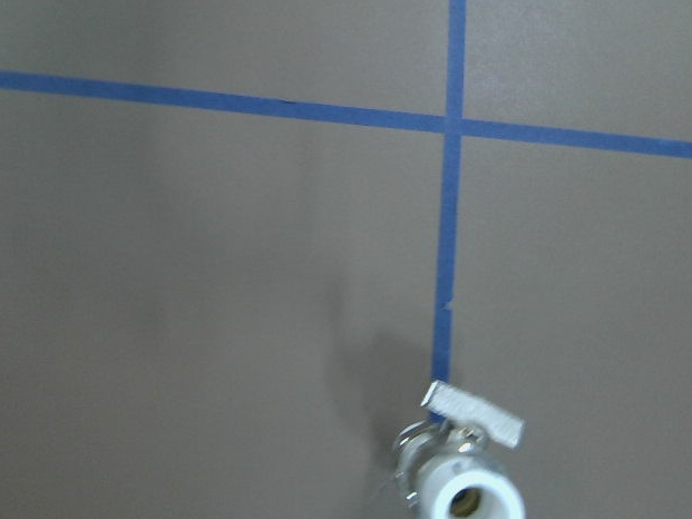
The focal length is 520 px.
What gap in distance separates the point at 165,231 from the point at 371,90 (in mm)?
139

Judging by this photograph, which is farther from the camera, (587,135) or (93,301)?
(587,135)

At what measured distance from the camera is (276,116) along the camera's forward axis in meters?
0.291

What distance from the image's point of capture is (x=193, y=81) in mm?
290

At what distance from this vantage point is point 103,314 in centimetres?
27.6

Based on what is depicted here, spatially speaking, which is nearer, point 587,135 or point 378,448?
point 378,448

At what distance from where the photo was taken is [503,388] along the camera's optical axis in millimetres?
283

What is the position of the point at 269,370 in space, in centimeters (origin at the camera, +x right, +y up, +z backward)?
(-4.1, -5.9, -27.8)

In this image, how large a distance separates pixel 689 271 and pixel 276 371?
0.787ft

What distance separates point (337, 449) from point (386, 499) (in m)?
0.037

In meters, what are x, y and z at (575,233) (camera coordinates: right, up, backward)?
(0.130, 0.015, -0.293)

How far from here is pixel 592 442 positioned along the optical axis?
0.925 feet

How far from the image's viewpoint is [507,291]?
0.288 meters

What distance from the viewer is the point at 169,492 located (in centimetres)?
26.9

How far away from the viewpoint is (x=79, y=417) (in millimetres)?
270

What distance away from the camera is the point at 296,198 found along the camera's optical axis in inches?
11.30

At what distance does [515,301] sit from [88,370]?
233 millimetres

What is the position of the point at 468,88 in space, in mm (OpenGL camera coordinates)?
(71, 99, -298)

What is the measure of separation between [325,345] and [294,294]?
0.033 m

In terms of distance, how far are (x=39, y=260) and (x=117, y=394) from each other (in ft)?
0.273
